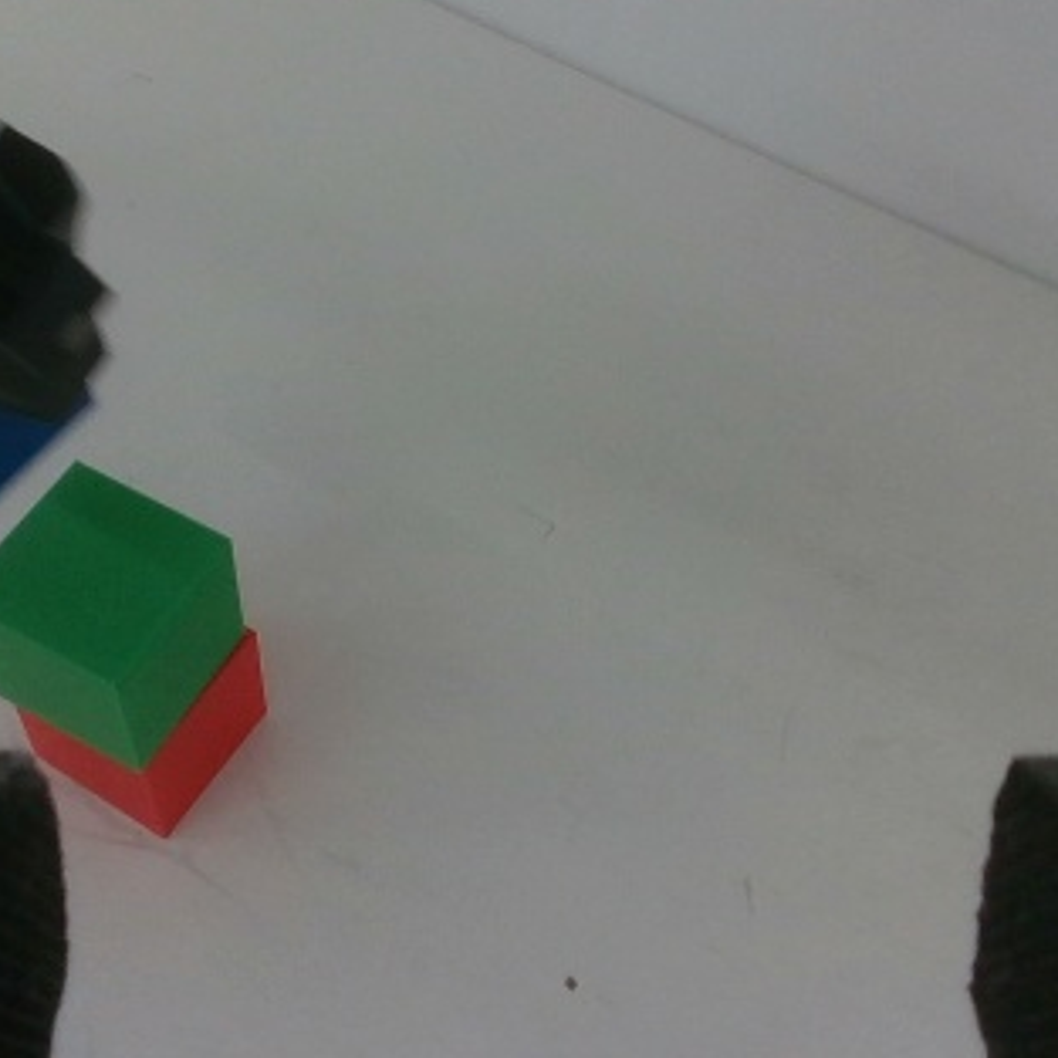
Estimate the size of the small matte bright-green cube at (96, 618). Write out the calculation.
Real size: about 6.8 cm
Endpoints: (28, 709), (175, 515)
Apparent size = sqrt((175 - 28)^2 + (709 - 515)^2) = 243 px
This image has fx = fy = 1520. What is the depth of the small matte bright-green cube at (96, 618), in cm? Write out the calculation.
Distance from the camera = focal length * real size / apparent size = 1520 * 6.8 / 243 = 42.5 cm
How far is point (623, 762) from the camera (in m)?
0.47
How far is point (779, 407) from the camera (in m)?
0.56
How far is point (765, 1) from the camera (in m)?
0.59
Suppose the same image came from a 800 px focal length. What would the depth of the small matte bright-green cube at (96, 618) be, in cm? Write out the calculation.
Distance from the camera = focal length * real size / apparent size = 800 * 6.8 / 243 = 22.4 cm
